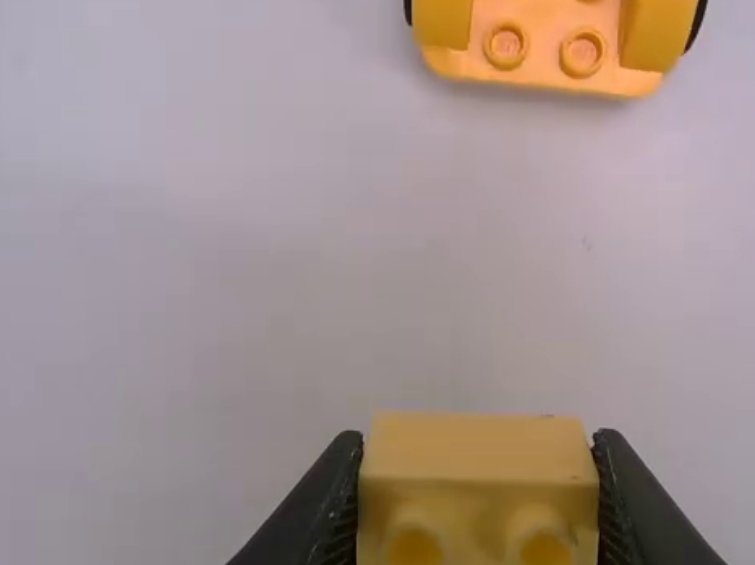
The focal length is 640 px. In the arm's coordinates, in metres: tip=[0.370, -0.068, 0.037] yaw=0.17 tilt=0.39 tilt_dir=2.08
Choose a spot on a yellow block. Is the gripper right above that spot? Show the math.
Yellow block: at (478, 514)
Spot straight below the gripper: (467, 470)
Gap right in the image: about 0.003 m
Gap up in the image: about -0.001 m
Image right, in the arm's axes = (cos(yaw), sin(yaw)) = (cos(0.17), sin(0.17)) = (0.986, 0.169)
Image up, in the arm's axes = (-sin(yaw), cos(yaw)) = (-0.169, 0.986)
Move = gap right * image right + gap up * image up = 0.003 * (0.986, 0.169) + (-0.001) * (-0.169, 0.986) = (0.003, 0.000) m
Target = tip + move = (0.370, -0.068) + (0.003, 0.000) = (0.373, -0.068) m
Distance to move = sqrt(0.003^2 + 0.000^2) = 0.003 m
Lined up (within 0.02 m)? 0.003 < 0.02, so yes
